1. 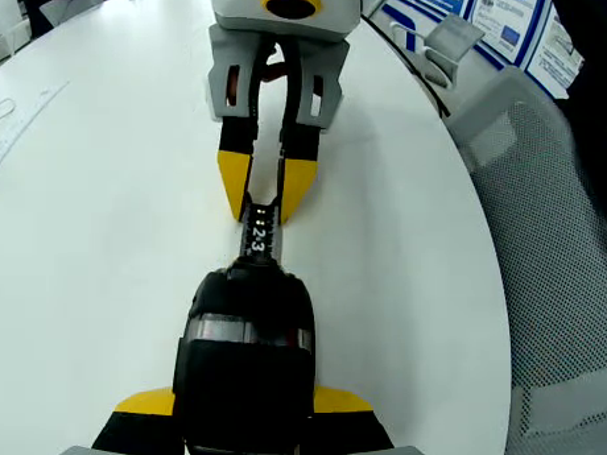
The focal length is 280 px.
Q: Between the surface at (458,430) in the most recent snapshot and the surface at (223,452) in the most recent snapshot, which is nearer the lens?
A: the surface at (223,452) in the most recent snapshot
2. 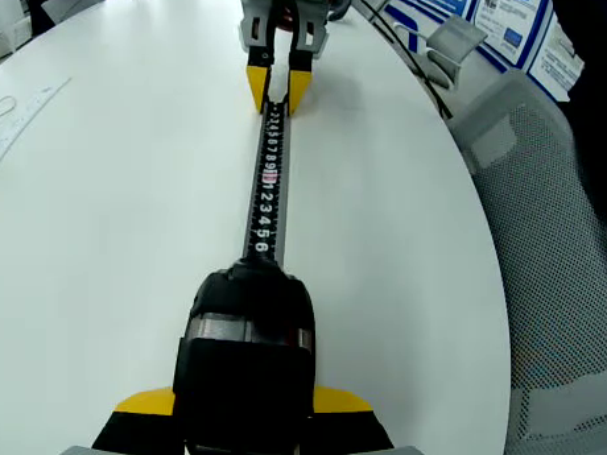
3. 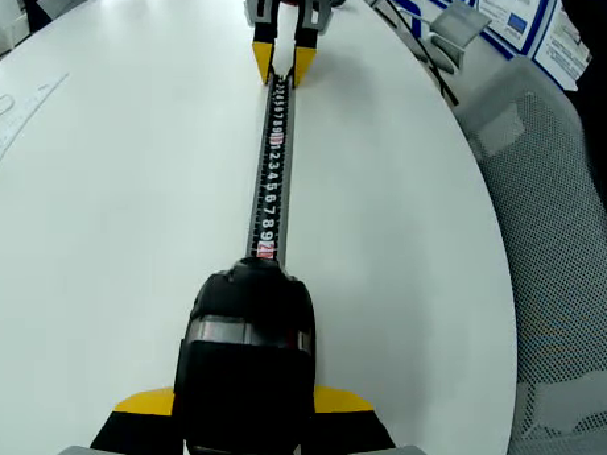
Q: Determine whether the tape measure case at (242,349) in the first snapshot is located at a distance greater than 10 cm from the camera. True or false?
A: false
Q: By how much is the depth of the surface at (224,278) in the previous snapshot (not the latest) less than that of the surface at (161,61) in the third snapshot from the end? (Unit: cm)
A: 24.4 cm
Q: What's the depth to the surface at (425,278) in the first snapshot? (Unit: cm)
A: about 20.6 cm
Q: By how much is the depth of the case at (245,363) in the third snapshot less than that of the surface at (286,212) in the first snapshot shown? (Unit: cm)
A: 11.9 cm
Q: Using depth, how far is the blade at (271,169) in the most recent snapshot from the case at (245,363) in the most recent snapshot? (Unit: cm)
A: about 16.2 cm
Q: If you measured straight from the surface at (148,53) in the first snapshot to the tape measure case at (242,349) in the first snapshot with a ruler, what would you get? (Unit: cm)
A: about 49.4 cm
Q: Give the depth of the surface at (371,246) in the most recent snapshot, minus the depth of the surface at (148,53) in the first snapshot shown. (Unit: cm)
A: -15.1 cm
